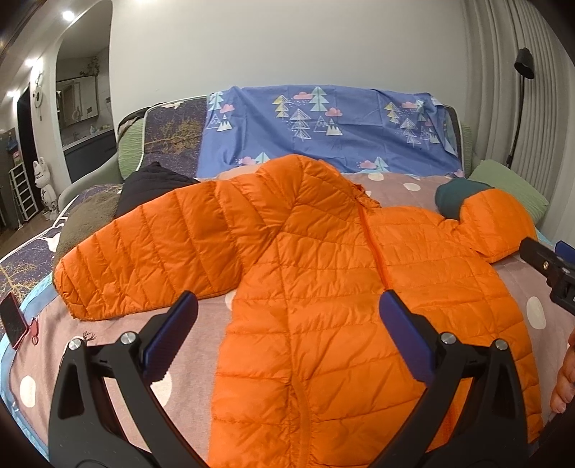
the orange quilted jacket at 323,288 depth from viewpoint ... 0.272 m
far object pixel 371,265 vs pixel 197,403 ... pixel 371,265
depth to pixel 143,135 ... 1.100 m
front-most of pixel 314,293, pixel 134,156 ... pixel 314,293
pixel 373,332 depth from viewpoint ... 0.203 m
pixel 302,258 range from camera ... 0.316 m
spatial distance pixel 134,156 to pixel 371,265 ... 1.505 m
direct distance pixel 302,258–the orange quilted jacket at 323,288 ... 0.061 m
